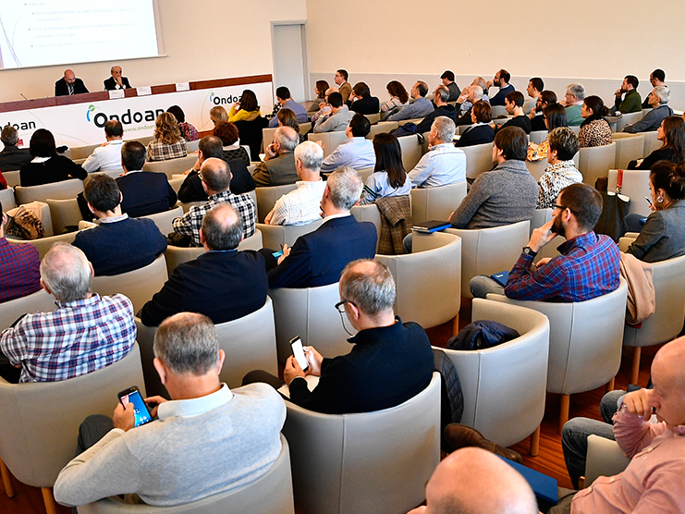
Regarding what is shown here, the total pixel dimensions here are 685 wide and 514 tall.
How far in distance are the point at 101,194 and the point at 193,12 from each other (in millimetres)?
11781

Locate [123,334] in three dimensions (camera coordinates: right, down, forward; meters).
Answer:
(-0.89, 0.31, 2.68)

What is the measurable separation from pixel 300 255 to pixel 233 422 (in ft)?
5.10

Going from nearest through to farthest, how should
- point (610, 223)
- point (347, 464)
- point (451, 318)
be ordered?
point (347, 464) < point (451, 318) < point (610, 223)

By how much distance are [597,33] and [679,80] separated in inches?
63.7

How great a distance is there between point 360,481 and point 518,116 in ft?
20.0

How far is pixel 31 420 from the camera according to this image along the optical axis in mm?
2530

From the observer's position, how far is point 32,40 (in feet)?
39.3

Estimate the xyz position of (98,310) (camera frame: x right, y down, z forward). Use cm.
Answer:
(-96, 21, 259)

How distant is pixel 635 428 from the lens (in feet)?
6.71

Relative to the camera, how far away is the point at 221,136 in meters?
5.84

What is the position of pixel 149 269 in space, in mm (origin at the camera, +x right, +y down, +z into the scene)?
(-1112, 71, 3778)

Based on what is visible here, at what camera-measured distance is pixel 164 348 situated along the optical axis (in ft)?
6.31

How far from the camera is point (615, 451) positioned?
2.11 m

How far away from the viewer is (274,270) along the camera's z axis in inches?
136

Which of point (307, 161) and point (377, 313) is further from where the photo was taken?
point (307, 161)

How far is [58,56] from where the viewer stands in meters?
12.3

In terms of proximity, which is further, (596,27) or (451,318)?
(596,27)

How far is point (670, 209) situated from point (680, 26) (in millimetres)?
8229

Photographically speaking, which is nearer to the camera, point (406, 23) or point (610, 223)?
point (610, 223)

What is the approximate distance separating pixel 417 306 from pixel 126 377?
72.2 inches

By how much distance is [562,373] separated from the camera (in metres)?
3.15

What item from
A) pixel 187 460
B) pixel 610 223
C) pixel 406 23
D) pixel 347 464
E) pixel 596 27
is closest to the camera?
pixel 187 460
